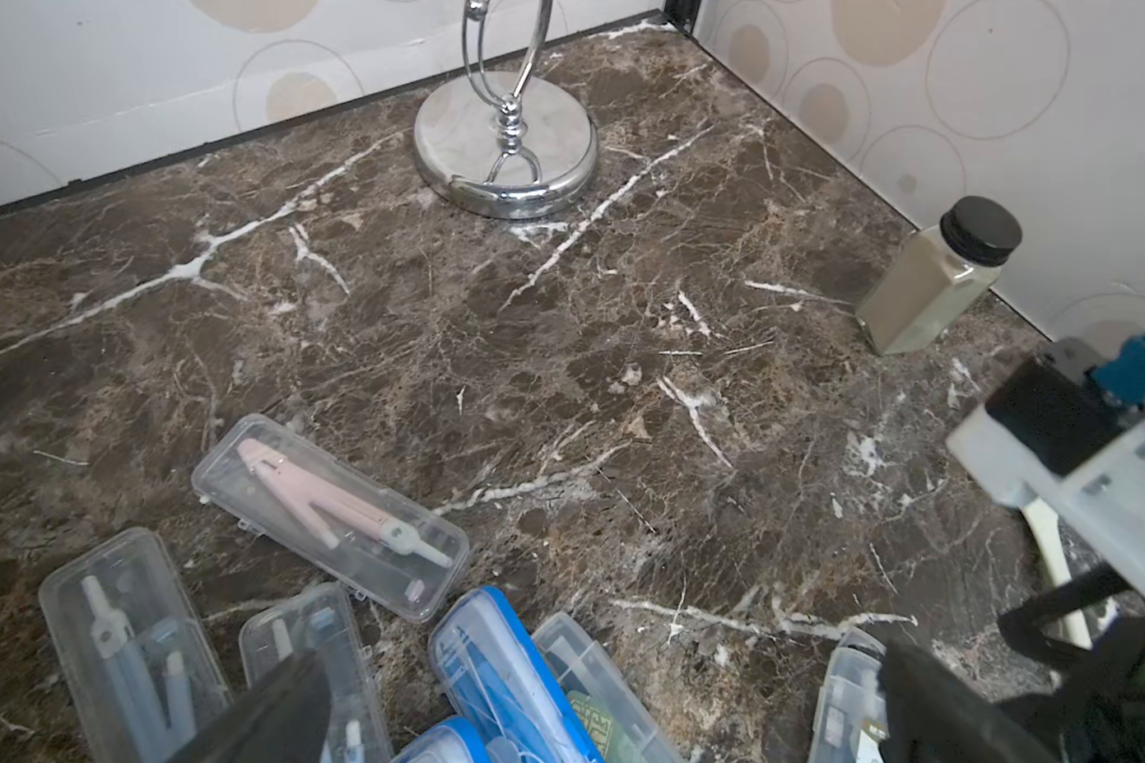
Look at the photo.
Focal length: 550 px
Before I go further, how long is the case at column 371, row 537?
14.0 cm.
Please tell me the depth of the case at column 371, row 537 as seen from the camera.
27.6 cm.
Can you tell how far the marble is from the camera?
35.7 cm.
